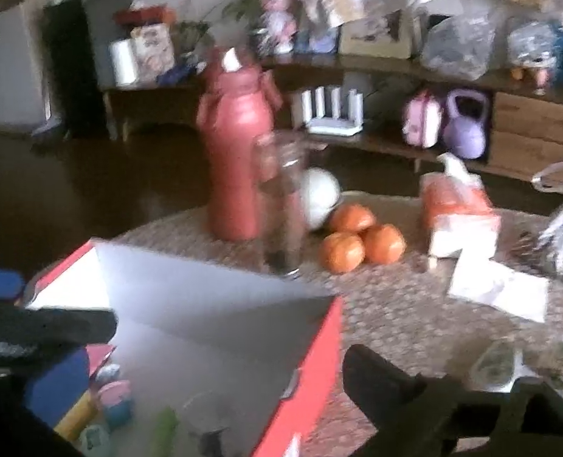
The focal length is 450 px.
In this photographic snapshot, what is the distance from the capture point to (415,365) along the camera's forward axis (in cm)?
43.4

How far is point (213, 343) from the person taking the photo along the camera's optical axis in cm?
46.0

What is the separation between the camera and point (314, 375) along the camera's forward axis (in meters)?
0.335

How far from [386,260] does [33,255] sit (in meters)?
1.505

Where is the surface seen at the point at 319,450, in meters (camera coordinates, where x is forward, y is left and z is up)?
(0.355, -0.037, -0.188)

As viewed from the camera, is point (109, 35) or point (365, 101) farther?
point (109, 35)

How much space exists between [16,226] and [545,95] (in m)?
2.246

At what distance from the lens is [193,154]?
226.3 centimetres

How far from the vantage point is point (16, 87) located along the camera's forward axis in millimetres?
2738

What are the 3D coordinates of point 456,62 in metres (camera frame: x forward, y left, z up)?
(1.506, -0.659, 0.607)

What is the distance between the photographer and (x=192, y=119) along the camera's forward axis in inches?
86.44

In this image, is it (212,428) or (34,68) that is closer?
(212,428)

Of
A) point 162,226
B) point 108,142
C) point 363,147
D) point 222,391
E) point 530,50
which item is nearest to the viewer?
point 222,391

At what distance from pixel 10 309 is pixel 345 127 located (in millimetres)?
1886

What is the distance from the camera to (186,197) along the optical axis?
187.7 centimetres

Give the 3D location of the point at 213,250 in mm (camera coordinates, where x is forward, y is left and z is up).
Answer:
(629, 94, -31)

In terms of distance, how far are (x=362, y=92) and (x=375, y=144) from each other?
1.004ft

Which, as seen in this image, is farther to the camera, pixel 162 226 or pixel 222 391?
pixel 162 226

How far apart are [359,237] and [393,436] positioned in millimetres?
528

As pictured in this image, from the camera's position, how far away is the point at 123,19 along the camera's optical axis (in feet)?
7.401

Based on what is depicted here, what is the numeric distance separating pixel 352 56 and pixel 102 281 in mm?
1712

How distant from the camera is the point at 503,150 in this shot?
1542 mm

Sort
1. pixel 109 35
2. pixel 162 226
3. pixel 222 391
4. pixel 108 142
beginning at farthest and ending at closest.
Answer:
pixel 108 142, pixel 109 35, pixel 162 226, pixel 222 391
